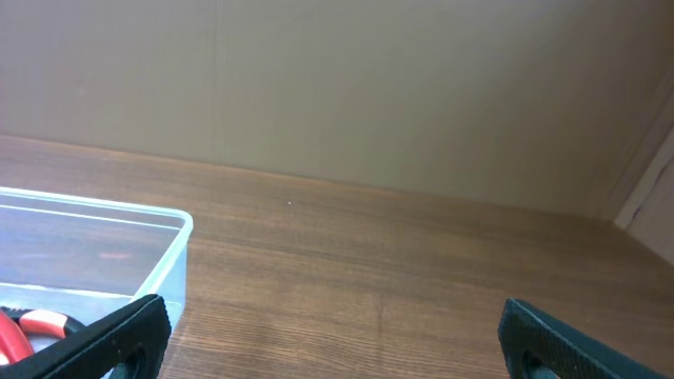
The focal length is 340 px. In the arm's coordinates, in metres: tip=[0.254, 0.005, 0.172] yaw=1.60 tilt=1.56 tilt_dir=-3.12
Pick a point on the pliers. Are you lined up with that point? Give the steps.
Pliers: at (22, 321)
Where the gripper would land if it went straight down: below the picture
Offset right in the picture ≈ -0.225 m
Offset up in the picture ≈ 0.126 m
Picture right, in the arm's axes = (cos(yaw), sin(yaw)) = (cos(1.60), sin(1.60)) = (-0.029, 1.000)
Picture up, in the arm's axes = (-sin(yaw), cos(yaw)) = (-1.000, -0.029)
Move = offset right × picture right + offset up × picture up = -0.225 × (-0.029, 1.000) + 0.126 × (-1.000, -0.029) = (-0.119, -0.229) m
New position = tip + move = (0.254, 0.005) + (-0.119, -0.229) = (0.135, -0.224) m
Distance to move = √((-0.119)² + (-0.229)²) = 0.258 m
Lined up (within 0.02 m)? 0.258 ≥ 0.02, so no
